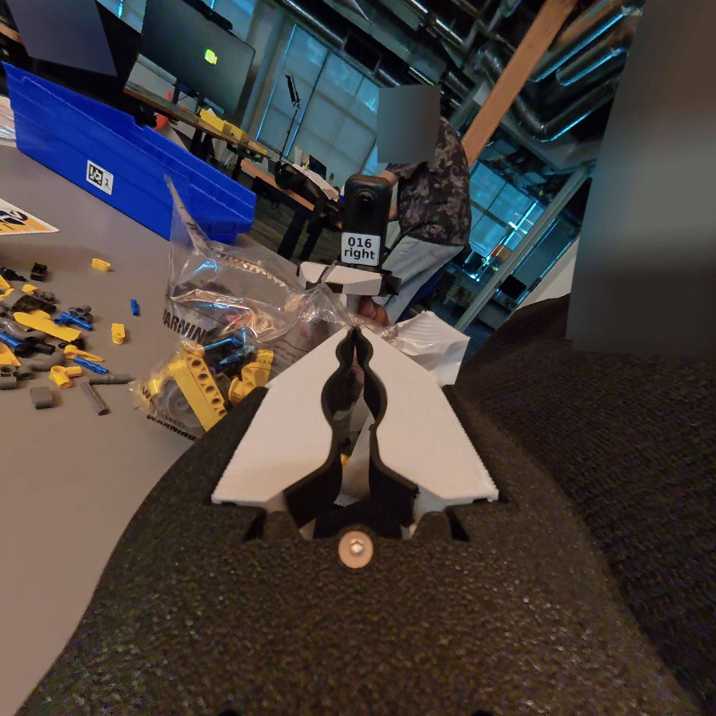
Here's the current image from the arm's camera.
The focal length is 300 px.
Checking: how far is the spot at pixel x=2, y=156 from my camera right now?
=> 41.6 centimetres.
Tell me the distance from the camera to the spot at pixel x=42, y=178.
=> 42.6 centimetres.
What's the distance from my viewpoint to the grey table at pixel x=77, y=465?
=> 17.7 centimetres.
